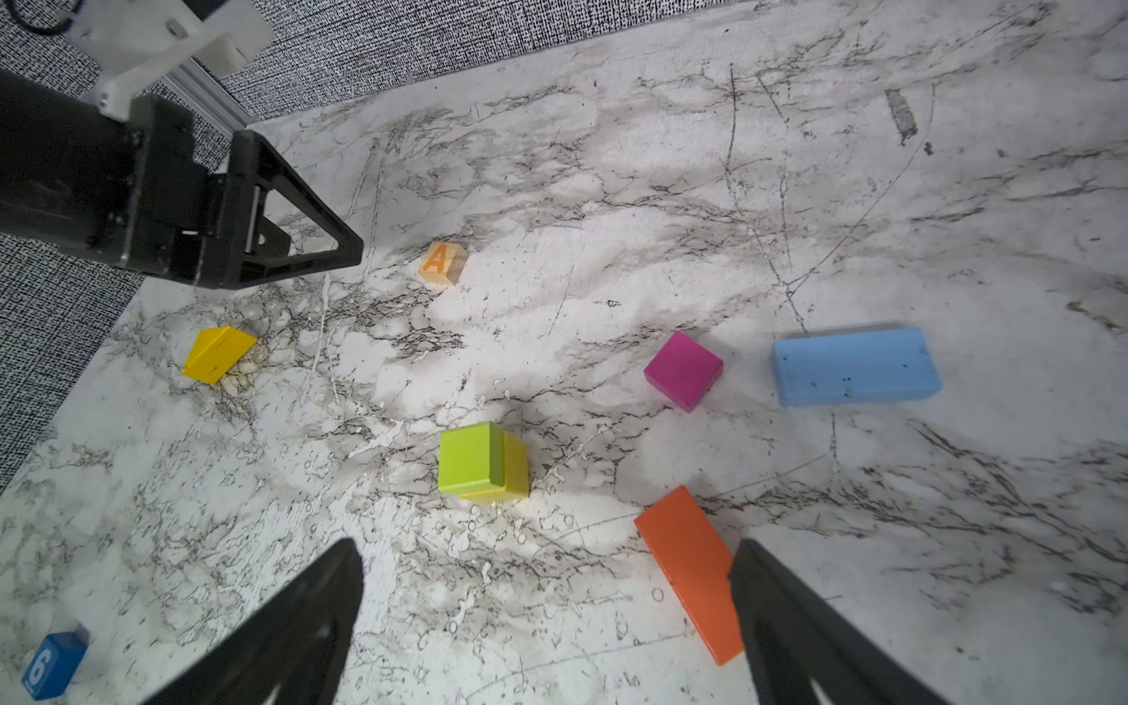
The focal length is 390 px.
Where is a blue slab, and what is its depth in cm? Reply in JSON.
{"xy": [856, 365], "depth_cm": 18.3}
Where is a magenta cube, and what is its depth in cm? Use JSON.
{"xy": [682, 368], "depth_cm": 21.2}
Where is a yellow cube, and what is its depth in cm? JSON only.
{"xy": [518, 468], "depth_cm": 22.1}
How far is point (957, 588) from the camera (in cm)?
15.4
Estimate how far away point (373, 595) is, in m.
0.24
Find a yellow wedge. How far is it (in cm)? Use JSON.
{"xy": [215, 353], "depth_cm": 36.5}
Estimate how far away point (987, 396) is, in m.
0.17
